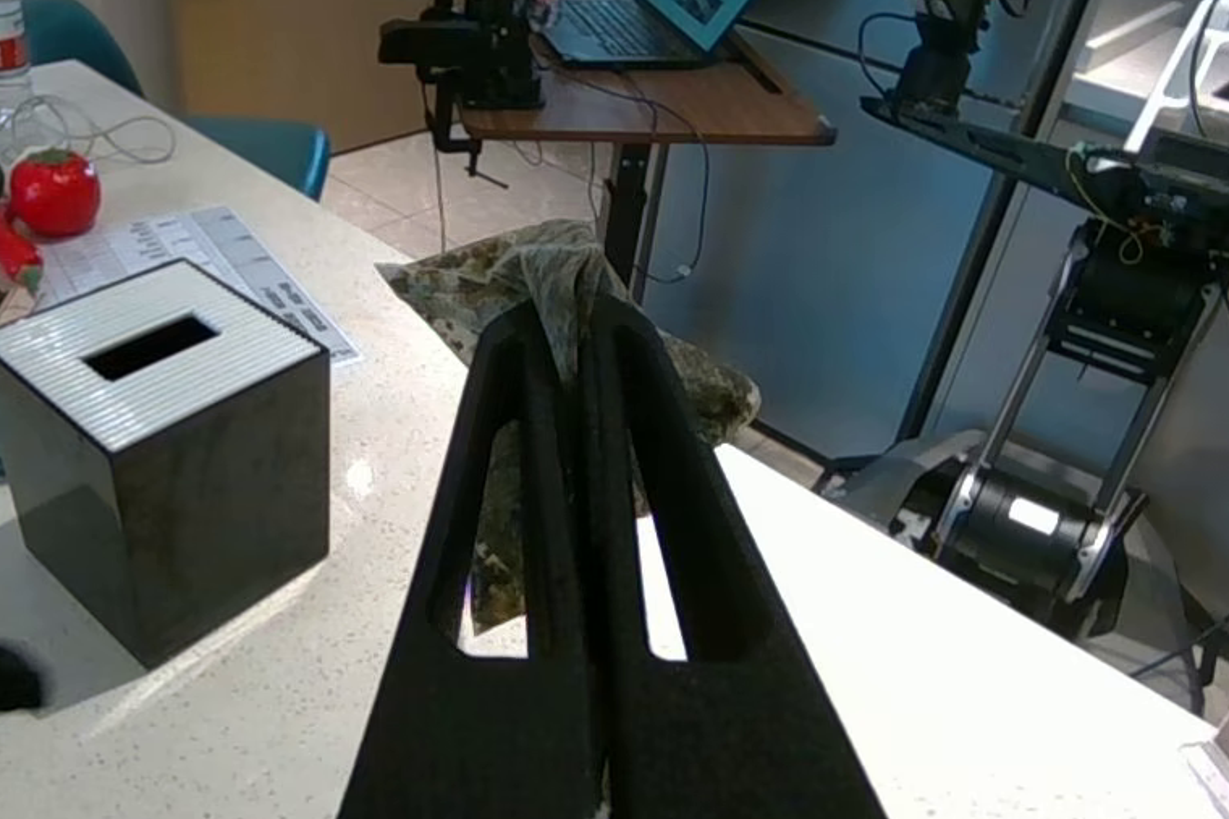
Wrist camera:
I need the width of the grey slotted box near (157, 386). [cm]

It's about 19.9 cm across.

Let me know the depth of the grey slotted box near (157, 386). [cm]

It's 53.6 cm away.

